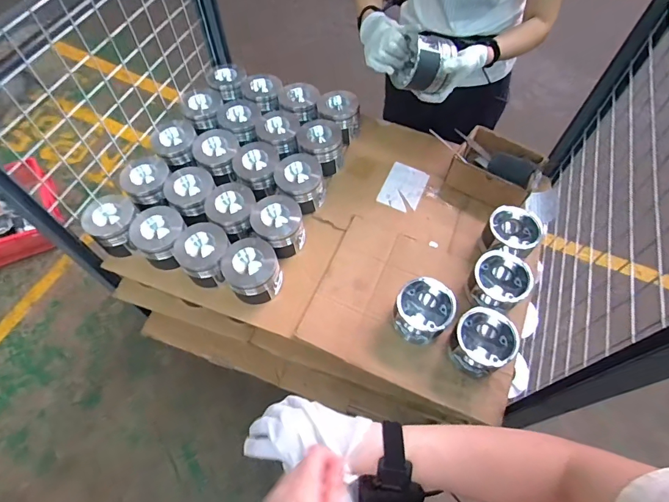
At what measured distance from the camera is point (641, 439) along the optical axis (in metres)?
1.377

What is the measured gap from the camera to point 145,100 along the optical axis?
95.7 centimetres

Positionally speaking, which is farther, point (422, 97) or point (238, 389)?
point (238, 389)

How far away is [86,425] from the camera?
1.423 metres

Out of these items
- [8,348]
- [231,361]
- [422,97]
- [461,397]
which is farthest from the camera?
[8,348]

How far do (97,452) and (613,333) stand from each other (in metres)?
1.564

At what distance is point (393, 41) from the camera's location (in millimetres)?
821

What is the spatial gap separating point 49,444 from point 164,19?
4.626ft

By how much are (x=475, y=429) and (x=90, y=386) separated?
1.521 meters

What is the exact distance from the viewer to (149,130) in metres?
0.988

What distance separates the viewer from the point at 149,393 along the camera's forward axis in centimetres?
146.0

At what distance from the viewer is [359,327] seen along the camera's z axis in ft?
2.817

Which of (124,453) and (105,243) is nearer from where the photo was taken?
(105,243)

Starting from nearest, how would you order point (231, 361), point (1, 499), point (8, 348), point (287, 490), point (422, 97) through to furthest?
point (287, 490) → point (422, 97) → point (231, 361) → point (1, 499) → point (8, 348)

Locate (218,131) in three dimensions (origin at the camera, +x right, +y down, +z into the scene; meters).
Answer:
(-0.294, -0.304, 1.029)

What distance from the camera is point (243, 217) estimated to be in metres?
0.920

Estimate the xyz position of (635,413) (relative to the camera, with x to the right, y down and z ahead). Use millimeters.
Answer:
(1048, 564, 1394)

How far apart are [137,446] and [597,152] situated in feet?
5.238

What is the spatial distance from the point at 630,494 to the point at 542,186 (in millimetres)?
907

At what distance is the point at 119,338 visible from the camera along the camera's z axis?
5.056 feet

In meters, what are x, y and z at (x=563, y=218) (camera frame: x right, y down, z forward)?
(0.507, -0.072, 0.887)

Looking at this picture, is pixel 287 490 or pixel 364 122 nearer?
pixel 287 490

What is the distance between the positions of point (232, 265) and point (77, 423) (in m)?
1.084
